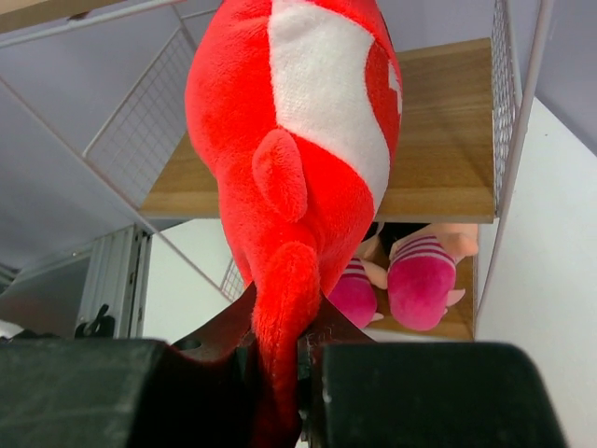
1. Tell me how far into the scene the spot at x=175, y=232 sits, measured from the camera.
67.1 cm.
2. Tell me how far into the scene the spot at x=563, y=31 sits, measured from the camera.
49.3 cm.
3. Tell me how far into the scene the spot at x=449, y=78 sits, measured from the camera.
29.3 cm.
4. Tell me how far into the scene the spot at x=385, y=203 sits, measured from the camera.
24.4 cm.
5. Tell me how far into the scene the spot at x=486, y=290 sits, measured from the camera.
29.4 cm.
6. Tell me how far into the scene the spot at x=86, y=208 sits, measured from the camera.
66.2 cm.
